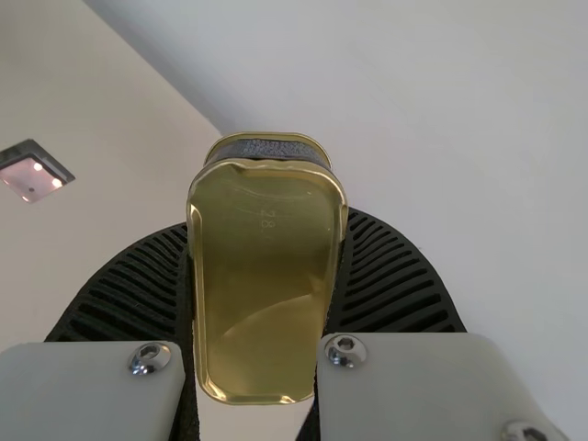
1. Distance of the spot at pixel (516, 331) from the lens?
approx. 0.53 m
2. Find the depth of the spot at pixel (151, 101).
approx. 0.48 m
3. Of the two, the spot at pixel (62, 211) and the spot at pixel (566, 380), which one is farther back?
the spot at pixel (566, 380)
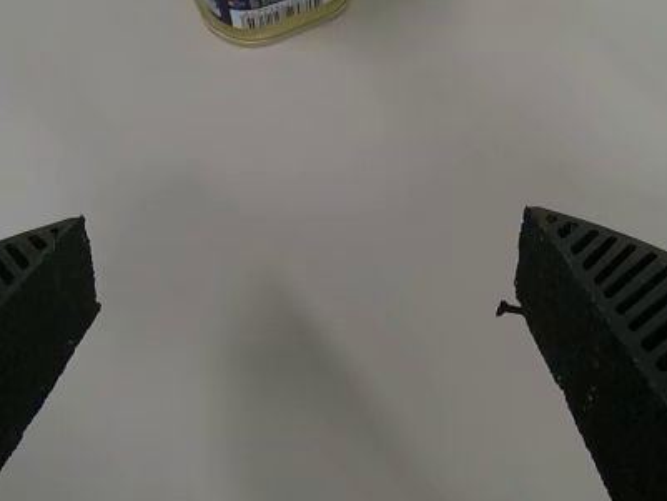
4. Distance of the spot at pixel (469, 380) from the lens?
approx. 0.19 m
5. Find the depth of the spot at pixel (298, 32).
approx. 0.23 m
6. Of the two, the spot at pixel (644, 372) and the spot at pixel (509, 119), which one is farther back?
the spot at pixel (509, 119)
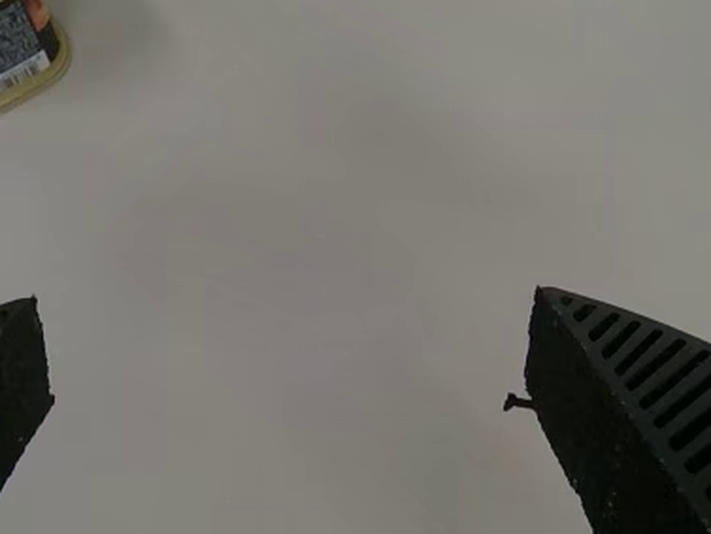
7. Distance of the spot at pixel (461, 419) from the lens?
approx. 0.26 m
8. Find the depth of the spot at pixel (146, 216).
approx. 0.27 m
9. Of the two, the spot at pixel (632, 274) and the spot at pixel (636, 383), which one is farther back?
the spot at pixel (632, 274)
